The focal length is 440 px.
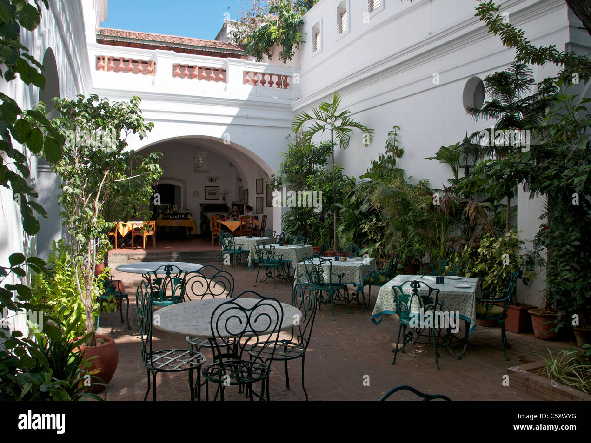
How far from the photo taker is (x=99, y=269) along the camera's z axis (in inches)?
329

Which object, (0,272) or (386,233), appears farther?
(386,233)

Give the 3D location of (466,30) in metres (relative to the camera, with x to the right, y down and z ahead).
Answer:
(2.94, -3.28, 7.65)

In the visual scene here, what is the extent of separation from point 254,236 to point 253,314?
8984mm

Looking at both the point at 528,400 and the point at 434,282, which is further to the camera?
the point at 434,282

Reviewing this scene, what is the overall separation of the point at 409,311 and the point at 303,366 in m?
1.69

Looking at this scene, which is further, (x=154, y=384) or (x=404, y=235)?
(x=404, y=235)

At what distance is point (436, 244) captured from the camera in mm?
7690

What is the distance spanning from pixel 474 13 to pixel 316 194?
5.13 meters

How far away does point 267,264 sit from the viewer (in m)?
9.43

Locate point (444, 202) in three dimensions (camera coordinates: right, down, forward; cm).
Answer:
(239, -31, 714)

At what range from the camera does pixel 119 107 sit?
190 inches

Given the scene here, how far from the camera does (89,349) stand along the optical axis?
152 inches

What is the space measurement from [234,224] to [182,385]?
1092 centimetres

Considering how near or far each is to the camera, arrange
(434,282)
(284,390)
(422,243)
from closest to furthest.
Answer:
1. (284,390)
2. (434,282)
3. (422,243)

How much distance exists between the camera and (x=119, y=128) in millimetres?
4796

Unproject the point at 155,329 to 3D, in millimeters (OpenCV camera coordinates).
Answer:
(-1958, 1511, 6211)

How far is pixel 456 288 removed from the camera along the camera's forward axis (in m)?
5.09

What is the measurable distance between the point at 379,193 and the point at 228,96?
21.2 feet

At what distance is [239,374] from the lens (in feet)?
12.3

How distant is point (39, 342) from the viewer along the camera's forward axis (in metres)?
3.10

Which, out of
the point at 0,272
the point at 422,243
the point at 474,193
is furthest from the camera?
the point at 422,243

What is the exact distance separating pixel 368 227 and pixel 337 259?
196 centimetres
